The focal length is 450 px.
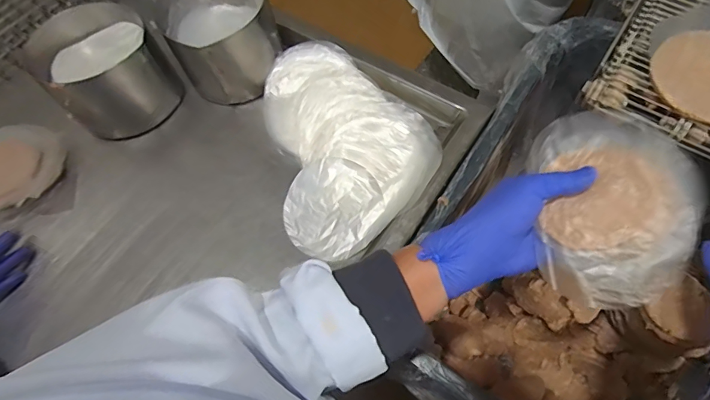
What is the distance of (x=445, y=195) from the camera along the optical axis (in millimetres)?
502

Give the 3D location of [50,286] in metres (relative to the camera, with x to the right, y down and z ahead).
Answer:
(-0.347, 0.099, 0.555)

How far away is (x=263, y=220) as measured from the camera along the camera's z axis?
1.852 feet

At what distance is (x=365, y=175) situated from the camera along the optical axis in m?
0.544

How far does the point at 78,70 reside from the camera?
0.620 metres

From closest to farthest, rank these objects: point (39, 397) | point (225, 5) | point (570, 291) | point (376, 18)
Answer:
point (39, 397), point (570, 291), point (225, 5), point (376, 18)

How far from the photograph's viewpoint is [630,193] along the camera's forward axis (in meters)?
0.325

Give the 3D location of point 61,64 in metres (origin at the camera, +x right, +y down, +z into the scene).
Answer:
(-0.370, -0.172, 0.614)

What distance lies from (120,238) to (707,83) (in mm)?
617

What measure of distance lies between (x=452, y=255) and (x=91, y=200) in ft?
1.566

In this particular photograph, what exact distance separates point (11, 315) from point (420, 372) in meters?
0.459

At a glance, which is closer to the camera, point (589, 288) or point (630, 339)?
point (589, 288)

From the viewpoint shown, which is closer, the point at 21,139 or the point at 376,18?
the point at 21,139

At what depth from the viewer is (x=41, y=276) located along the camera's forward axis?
55.9cm

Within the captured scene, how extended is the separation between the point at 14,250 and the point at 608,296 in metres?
0.616

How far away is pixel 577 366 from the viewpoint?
1.965ft

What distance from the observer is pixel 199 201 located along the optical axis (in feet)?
1.903

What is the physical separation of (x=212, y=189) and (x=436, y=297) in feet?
1.144

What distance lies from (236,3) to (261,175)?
27.3 centimetres

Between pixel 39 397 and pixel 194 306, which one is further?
pixel 194 306

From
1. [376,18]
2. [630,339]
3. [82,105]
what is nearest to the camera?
[630,339]

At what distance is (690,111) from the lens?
318 mm

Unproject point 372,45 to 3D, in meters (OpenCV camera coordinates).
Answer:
(0.083, -0.676, 1.979)
